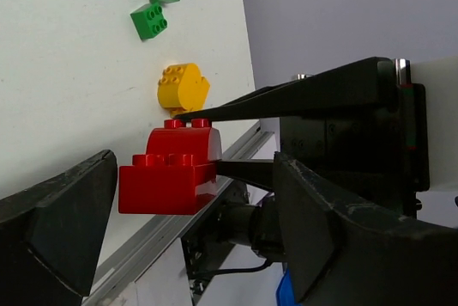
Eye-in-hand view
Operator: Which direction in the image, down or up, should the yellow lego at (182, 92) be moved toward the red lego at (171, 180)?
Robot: down
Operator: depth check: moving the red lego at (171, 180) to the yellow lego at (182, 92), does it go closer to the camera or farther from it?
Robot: farther
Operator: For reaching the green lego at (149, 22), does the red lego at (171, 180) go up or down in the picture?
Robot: up
